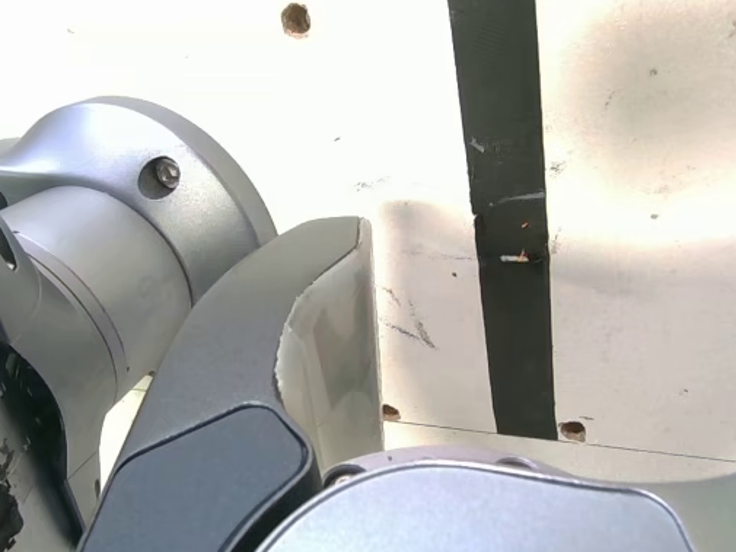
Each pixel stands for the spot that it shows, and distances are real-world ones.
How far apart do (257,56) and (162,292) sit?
7.3cm

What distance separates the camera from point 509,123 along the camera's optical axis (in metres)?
0.144

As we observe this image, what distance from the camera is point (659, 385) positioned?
16.7 cm

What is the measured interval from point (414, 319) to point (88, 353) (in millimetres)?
96

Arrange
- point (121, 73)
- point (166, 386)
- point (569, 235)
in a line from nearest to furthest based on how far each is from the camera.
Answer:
point (166, 386)
point (569, 235)
point (121, 73)

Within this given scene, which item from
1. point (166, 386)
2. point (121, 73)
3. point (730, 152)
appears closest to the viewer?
point (166, 386)

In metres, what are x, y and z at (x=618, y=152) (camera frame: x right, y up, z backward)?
(0.061, 0.030, -0.139)

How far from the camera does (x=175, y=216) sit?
0.557 ft

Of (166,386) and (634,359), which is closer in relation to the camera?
(166,386)

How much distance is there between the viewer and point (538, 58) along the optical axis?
13.4cm

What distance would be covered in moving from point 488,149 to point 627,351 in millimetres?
72

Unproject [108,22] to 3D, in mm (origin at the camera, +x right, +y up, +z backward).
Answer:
(-77, 76, -168)

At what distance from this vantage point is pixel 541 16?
0.426 ft

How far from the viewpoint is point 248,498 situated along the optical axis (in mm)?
63

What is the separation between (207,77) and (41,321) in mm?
82

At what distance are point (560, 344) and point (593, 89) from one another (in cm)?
7.5

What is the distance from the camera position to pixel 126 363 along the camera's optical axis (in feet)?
0.510

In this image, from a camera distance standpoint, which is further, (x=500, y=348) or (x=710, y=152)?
(x=500, y=348)

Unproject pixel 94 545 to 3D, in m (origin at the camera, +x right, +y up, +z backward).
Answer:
(-0.030, -0.029, -0.061)

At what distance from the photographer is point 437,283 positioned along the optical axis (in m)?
0.175

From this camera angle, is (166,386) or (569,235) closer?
(166,386)

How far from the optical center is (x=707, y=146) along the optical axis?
13.2cm

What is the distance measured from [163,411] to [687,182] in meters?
0.128
